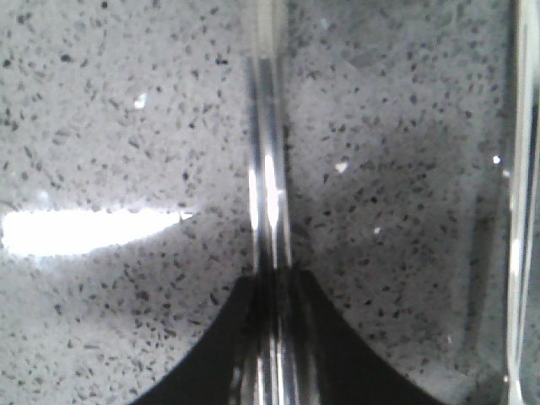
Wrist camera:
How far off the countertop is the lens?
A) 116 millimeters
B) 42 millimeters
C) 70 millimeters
A
